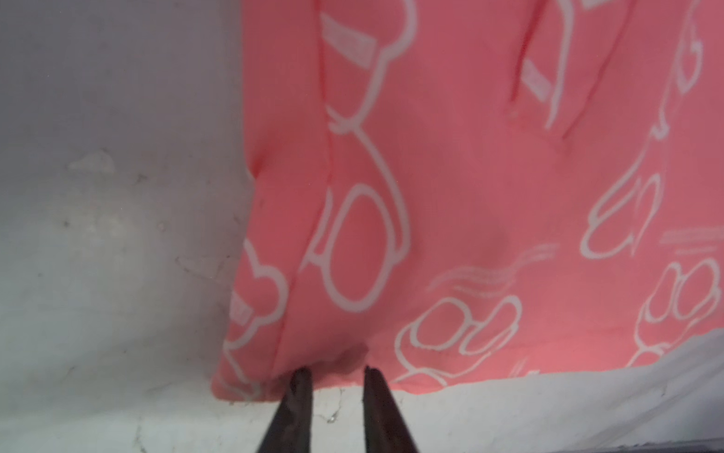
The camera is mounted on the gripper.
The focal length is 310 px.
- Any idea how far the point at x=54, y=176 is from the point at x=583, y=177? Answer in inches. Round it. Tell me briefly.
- The estimated distance from the point at x=583, y=177 to the point at x=54, y=176 is 5 inches.
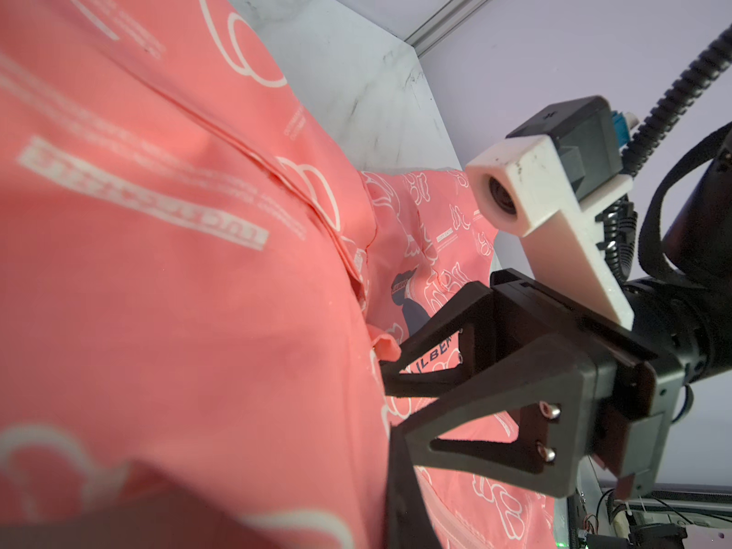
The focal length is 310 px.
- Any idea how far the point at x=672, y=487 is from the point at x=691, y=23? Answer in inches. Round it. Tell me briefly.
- The estimated distance from the point at x=691, y=23 to the point at x=672, y=487 is 32 inches.
